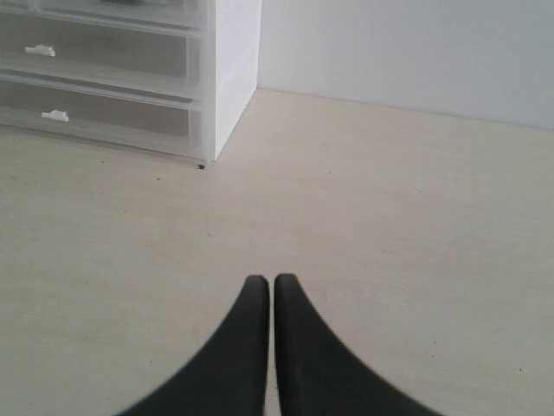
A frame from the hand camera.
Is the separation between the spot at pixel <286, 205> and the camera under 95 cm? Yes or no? Yes
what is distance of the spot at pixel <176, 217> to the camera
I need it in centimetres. Approx. 41.7 cm
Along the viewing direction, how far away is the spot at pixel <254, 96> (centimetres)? Approx. 66.1 cm
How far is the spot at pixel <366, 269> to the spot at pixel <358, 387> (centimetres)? Approx. 32.4 cm
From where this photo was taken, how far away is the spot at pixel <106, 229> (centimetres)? Approx. 39.5 cm
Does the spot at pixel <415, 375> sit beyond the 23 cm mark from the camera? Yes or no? Yes
